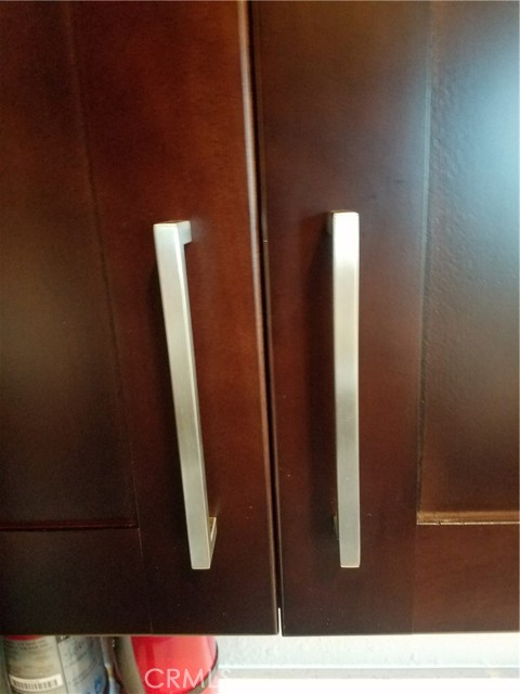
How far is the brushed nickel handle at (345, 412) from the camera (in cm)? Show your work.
Endpoints: (345, 211), (343, 567)
True size ≈ 16.9 cm
Apparent size = √((345 - 343)² + (567 - 211)²) = 356 px
Focal length ≈ 520 px
Distance from the camera = focal length × true size / apparent size = 520 × 16.9 / 356 = 24.7 cm
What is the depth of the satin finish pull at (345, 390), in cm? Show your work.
Endpoints: (345, 211), (343, 567)
True size ≈ 16.9 cm
Apparent size = √((345 - 343)² + (567 - 211)²) = 356 px
Distance from the camera = focal length × true size / apparent size = 520 × 16.9 / 356 = 24.7 cm
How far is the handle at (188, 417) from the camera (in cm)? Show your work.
Endpoints: (170, 222), (199, 570)
True size ≈ 16.9 cm
Apparent size = √((199 - 170)² + (570 - 222)²) = 349 px
Distance from the camera = focal length × true size / apparent size = 520 × 16.9 / 349 = 25.2 cm
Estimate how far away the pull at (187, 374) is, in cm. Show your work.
Endpoints: (171, 222), (200, 571)
True size ≈ 16.9 cm
Apparent size = √((200 - 171)² + (571 - 222)²) = 350 px
Distance from the camera = focal length × true size / apparent size = 520 × 16.9 / 350 = 25.1 cm
